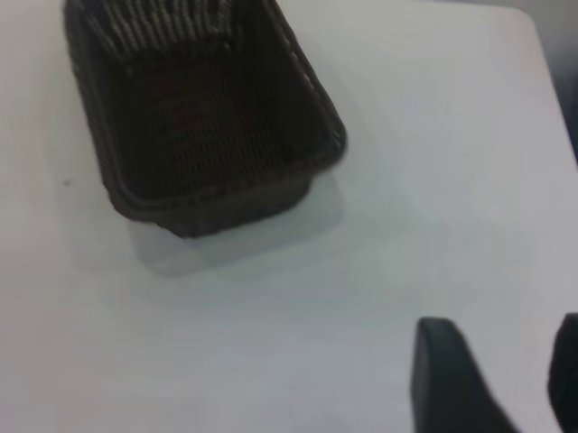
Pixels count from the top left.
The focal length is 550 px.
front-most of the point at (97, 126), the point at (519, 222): the point at (97, 126)
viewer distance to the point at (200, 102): 57.7 cm
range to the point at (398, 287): 49.2 cm
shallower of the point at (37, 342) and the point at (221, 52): the point at (37, 342)
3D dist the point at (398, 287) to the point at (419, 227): 6.9 cm
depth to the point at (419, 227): 52.6 cm
